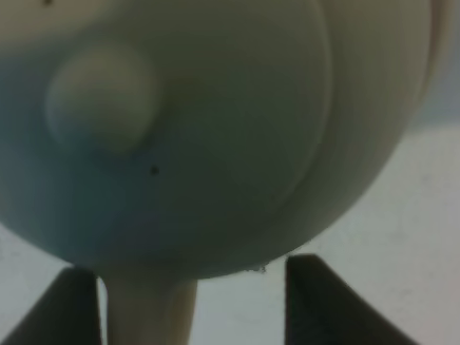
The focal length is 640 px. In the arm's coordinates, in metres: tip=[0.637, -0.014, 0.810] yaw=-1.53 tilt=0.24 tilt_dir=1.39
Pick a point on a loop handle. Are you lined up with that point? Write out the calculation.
Loop handle: pixel (149, 326)
Going straight down, the gripper lands at: (174, 287)
Gap right in the image ≈ -0.002 m
Gap up in the image ≈ 0.000 m
Image right, in the arm's axes = (cos(yaw), sin(yaw)) = (cos(-1.53), sin(-1.53)) = (0.041, -0.999)
Image up, in the arm's axes = (-sin(yaw), cos(yaw)) = (0.999, 0.041)
Move = gap right × image right + gap up × image up = -0.002 × (0.041, -0.999) + 0.000 × (0.999, 0.041) = (0.000, 0.002) m
Target = tip + move = (0.637, -0.014) + (0.000, 0.002) = (0.637, -0.012) m
Distance to move = √(0.000² + 0.002²) = 0.002 m
Lined up (within 0.02 m)? 0.002 < 0.02, so yes
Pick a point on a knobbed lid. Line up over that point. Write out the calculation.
Knobbed lid: pixel (101, 101)
Going straight down, the gripper lands at: (174, 287)
Gap right in the image ≈ -0.006 m
Gap up in the image ≈ 0.043 m
Image right, in the arm's axes = (cos(yaw), sin(yaw)) = (cos(-1.53), sin(-1.53)) = (0.041, -0.999)
Image up, in the arm's axes = (-sin(yaw), cos(yaw)) = (0.999, 0.041)
Move = gap right × image right + gap up × image up = -0.006 × (0.041, -0.999) + 0.043 × (0.999, 0.041) = (0.043, 0.008) m
Target = tip + move = (0.637, -0.014) + (0.043, 0.008) = (0.680, -0.006) m
Distance to move = √(0.043² + 0.008²) = 0.044 m
Lined up already (within 0.02 m)? 0.044 ≥ 0.02, so no
